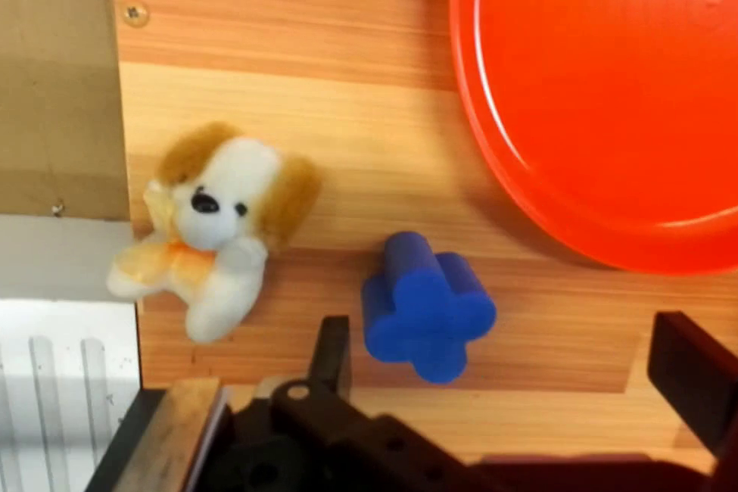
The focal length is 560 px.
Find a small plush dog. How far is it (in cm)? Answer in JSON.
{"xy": [220, 219], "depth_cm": 16.6}
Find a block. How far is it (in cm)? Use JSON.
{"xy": [431, 313], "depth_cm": 17.0}
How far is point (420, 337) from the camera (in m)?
0.173
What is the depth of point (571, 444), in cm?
25.2
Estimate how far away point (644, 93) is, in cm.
19.1
